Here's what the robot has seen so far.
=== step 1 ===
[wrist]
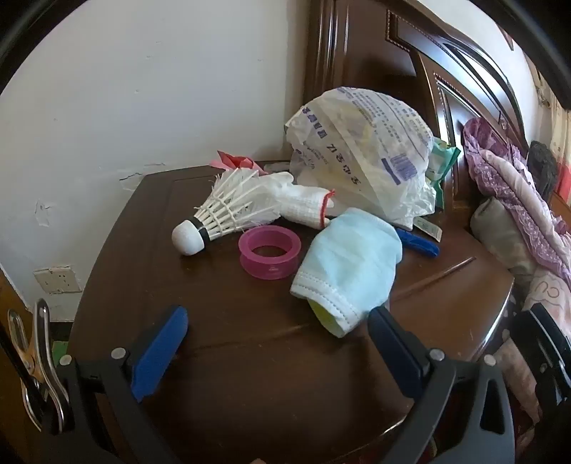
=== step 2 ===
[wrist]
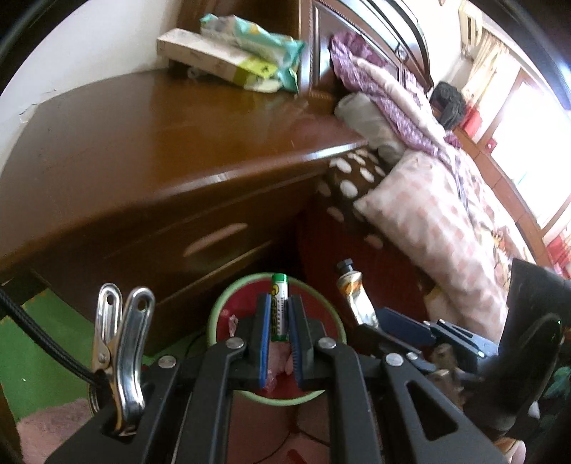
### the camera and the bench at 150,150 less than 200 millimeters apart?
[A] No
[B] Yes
[B] Yes

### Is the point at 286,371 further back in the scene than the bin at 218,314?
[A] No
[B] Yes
[B] Yes

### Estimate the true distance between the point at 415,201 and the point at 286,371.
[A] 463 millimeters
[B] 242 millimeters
[A] 463 millimeters

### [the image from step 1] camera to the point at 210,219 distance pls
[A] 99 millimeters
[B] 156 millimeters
[B] 156 millimeters

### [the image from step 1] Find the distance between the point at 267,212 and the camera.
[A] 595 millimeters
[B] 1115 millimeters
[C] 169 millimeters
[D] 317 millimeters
[C] 169 millimeters

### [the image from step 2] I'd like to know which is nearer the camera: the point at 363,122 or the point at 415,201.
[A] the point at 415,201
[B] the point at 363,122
[A] the point at 415,201

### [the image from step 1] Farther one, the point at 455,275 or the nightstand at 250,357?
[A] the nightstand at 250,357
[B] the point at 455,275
[B] the point at 455,275

